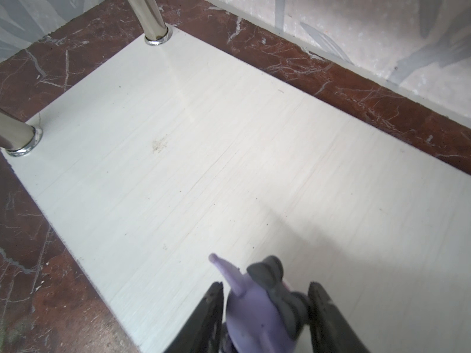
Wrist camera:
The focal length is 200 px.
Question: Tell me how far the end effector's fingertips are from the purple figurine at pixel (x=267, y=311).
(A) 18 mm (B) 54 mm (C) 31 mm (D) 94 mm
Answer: (A)

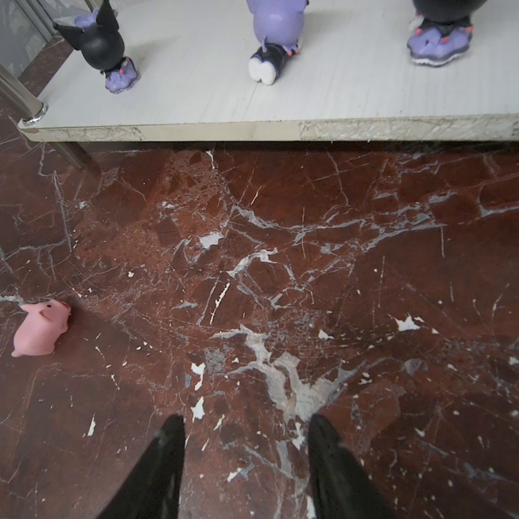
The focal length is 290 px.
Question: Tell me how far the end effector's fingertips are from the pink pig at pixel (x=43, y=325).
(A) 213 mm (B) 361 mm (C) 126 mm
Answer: (A)

